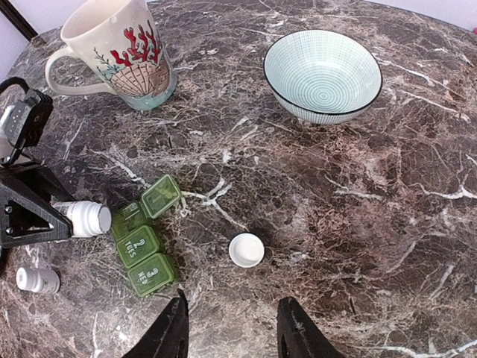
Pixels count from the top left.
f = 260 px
If this image had been mistakenly mirrored left-to-right, on which side of the bottle at pixel x=35, y=280 would the white round cap at pixel x=246, y=249 appear, right or left? Format: JSON Answer: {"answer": "left"}
Moving a pointer leftward across the image, is the bottle at pixel x=35, y=280 reached after the white round cap at pixel x=246, y=249? Format: JSON Answer: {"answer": "yes"}
